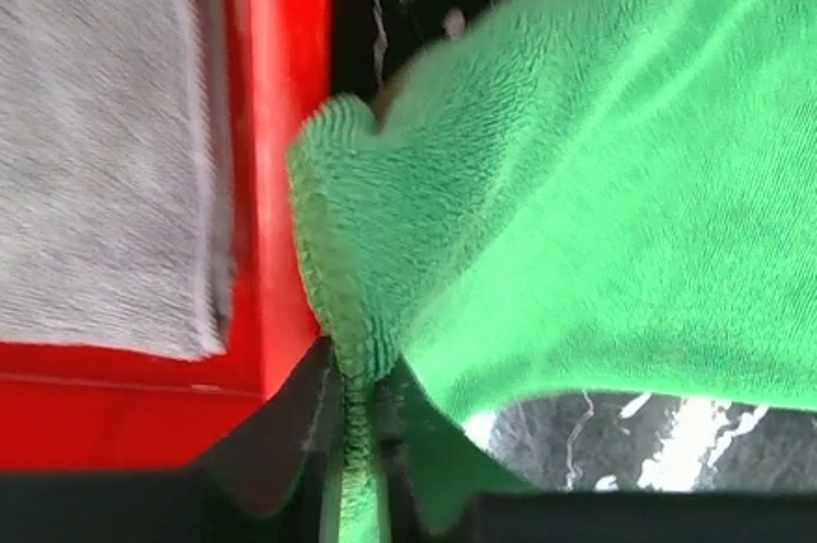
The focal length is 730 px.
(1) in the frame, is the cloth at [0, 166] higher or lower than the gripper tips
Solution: Higher
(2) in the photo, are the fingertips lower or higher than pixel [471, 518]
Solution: Higher
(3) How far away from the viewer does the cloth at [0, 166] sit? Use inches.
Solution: 7.7 in
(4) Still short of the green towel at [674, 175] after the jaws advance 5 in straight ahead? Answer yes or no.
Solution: No
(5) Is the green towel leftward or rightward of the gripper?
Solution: Right
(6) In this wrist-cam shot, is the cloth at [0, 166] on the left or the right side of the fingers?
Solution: Left
